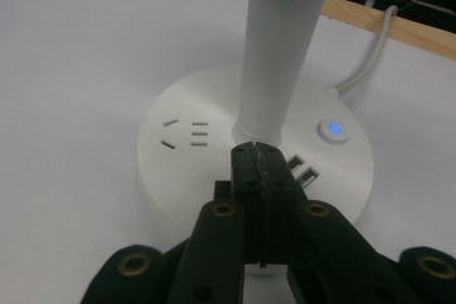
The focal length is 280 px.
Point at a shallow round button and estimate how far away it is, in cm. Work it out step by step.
Position in the image: (333, 131)
Edge pixels: (318, 131), (350, 131)
Apparent size = 350 - 318 = 32 px
Physical size: about 1.6 cm
Depth = focal length * physical size / apparent size = 280 * 1.6 / 32 = 14.0 cm
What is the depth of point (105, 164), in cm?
15.4
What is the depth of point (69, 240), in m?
0.128
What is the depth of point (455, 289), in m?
0.050
